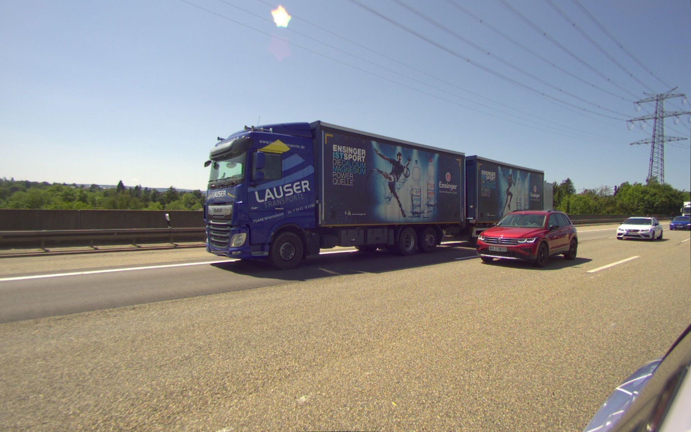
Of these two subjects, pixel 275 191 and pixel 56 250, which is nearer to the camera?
pixel 275 191

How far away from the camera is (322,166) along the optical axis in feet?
32.8

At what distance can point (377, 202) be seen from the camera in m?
11.5

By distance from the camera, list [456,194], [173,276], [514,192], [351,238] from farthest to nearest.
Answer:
[514,192] > [456,194] > [351,238] > [173,276]

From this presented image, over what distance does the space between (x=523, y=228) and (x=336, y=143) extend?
19.8ft

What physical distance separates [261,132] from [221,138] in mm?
2033

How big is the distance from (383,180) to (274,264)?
182 inches

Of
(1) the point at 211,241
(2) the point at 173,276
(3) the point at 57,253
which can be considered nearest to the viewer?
(2) the point at 173,276

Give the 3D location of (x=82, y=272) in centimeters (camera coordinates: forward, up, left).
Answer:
(846, -138, 613)

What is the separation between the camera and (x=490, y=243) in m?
10.7

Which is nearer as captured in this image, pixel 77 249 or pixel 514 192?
pixel 77 249

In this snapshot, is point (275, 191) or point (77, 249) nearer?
point (275, 191)

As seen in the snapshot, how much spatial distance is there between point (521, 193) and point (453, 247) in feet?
19.2

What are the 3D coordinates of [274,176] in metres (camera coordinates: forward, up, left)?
(9.44, 0.90, 1.76)

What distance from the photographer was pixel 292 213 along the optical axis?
936cm

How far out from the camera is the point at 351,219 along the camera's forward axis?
1078 centimetres

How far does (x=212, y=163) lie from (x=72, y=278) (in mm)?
4254

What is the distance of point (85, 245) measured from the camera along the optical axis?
13.0 metres

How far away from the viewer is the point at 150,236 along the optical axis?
13.8 meters

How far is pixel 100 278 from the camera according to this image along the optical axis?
780 cm

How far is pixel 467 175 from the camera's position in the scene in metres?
15.9

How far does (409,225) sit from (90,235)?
11.4 meters

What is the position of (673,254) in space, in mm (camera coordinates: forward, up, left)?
(13526, -1543, -12599)
